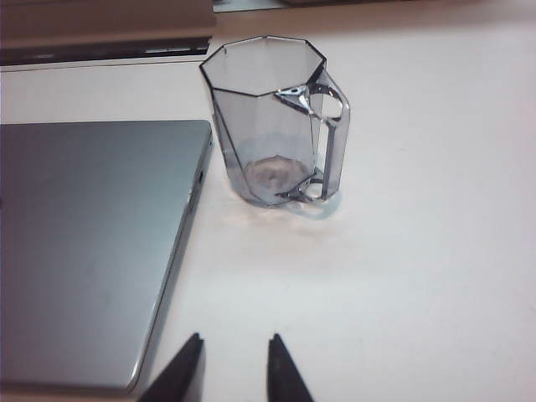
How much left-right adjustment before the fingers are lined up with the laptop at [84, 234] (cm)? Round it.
12 cm to the left.
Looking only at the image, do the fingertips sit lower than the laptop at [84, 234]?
Yes.
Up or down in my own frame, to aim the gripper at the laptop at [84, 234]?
Shift down.
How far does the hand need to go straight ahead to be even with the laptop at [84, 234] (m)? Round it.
0.14 m ahead.
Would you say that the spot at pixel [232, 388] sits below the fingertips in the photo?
Yes.
